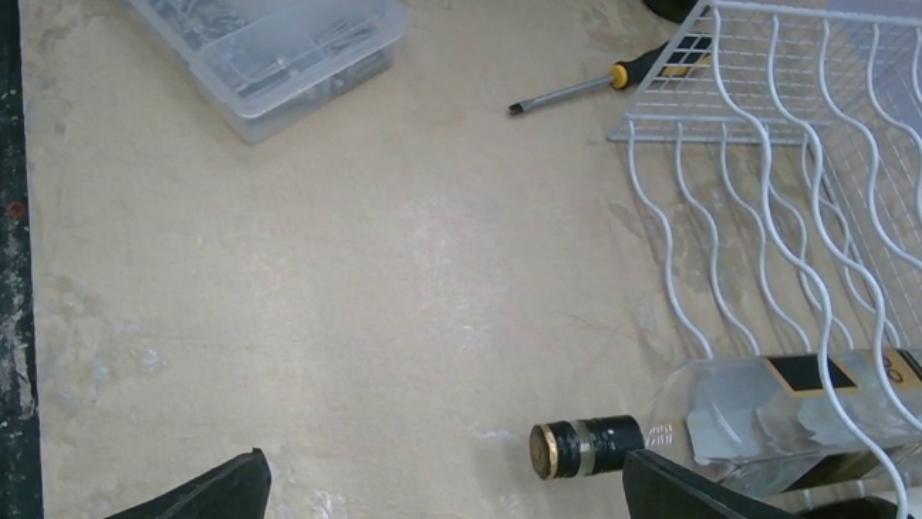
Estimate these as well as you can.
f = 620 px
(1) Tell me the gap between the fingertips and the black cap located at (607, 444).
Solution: I estimate 18.7 centimeters.
